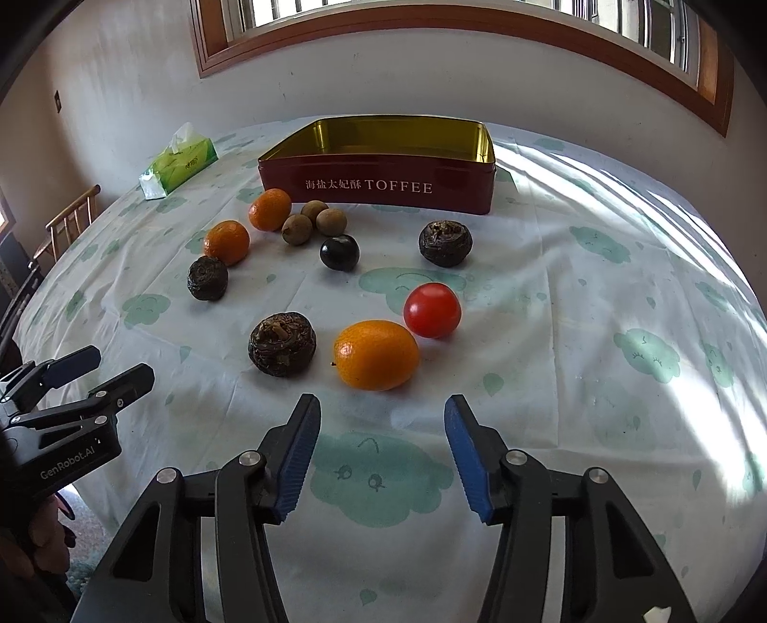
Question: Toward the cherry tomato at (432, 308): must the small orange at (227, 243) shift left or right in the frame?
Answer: Right.

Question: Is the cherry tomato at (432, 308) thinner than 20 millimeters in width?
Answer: No.

